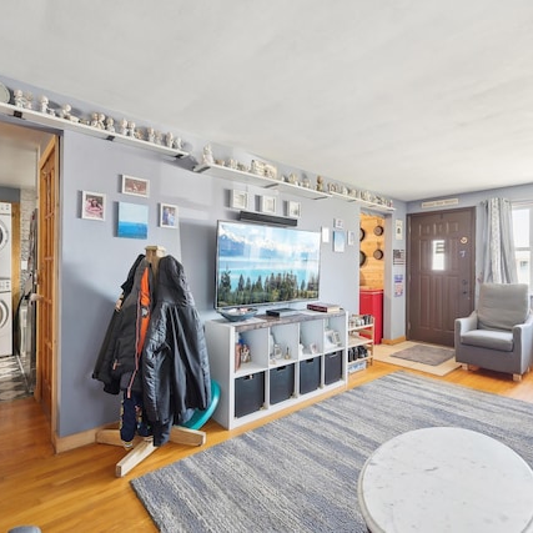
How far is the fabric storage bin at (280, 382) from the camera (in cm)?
291.0
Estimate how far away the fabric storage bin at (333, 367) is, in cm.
339.6
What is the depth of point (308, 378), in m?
3.133
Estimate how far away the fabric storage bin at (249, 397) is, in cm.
267.6
